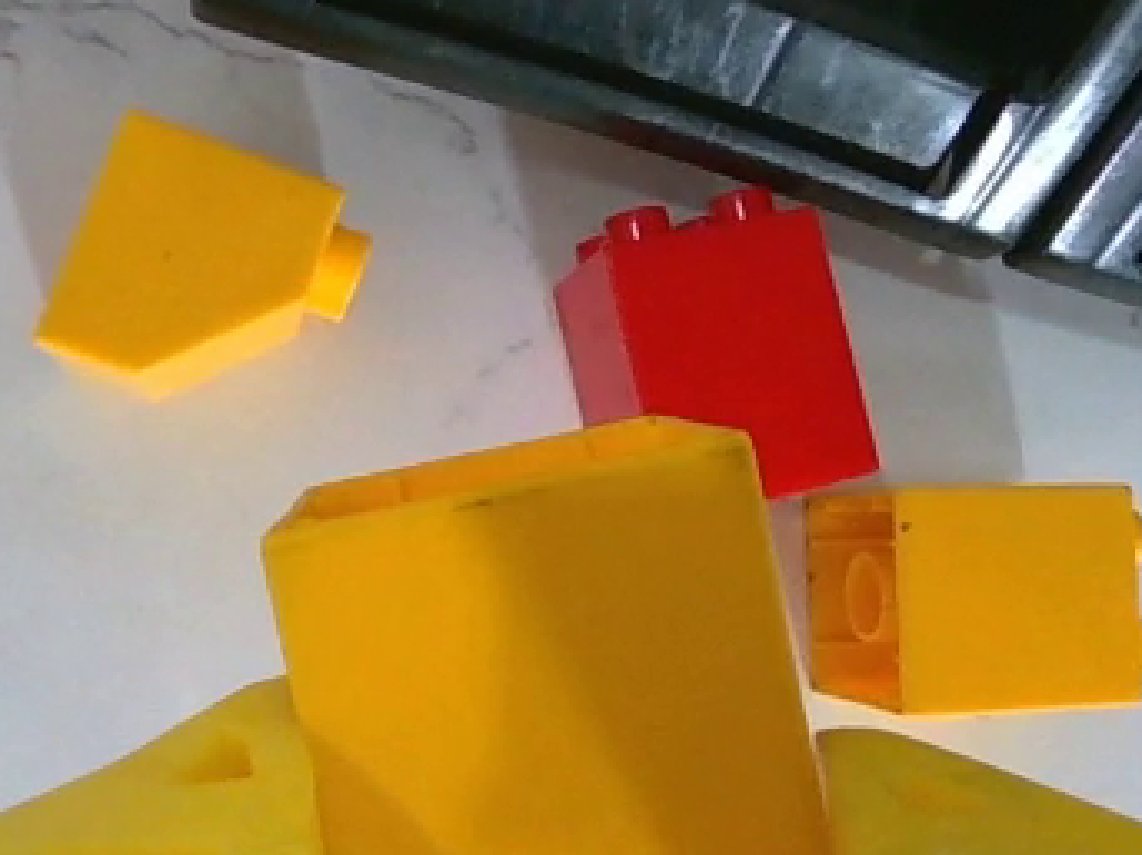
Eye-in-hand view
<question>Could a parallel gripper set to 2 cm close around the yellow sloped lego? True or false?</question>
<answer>False</answer>
